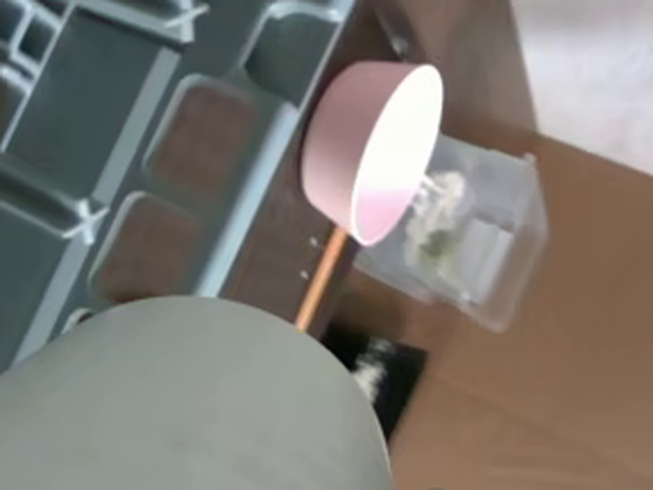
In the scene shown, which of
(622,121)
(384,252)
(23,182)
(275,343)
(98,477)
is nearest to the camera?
(98,477)

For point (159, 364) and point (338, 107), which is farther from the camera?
point (338, 107)

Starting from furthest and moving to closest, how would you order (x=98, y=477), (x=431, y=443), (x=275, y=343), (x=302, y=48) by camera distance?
(x=431, y=443), (x=302, y=48), (x=275, y=343), (x=98, y=477)

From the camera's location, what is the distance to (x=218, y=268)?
22.3 cm

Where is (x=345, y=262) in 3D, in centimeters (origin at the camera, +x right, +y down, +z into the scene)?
(1.6, 1.4, 58.9)

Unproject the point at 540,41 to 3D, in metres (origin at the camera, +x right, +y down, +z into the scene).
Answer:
(0.236, -0.223, 0.803)

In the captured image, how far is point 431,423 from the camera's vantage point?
1.13 metres

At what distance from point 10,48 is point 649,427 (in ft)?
3.40

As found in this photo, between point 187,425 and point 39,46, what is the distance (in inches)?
8.00

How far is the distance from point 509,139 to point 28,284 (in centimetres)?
82.8

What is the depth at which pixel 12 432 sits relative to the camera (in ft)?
0.23

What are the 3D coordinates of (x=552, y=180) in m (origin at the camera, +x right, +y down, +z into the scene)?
(0.354, -0.100, 1.135)

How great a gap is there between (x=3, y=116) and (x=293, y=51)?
0.10 m

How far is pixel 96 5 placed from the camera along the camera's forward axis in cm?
19.1

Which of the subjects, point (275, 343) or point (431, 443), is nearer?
point (275, 343)

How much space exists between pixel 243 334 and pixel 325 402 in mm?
14

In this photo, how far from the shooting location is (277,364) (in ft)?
0.31

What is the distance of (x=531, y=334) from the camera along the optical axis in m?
1.10

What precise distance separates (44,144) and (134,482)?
0.20m

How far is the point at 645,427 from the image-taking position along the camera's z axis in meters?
1.04

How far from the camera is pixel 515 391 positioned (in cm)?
109.9

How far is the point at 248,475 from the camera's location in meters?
0.07

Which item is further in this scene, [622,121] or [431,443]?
[431,443]
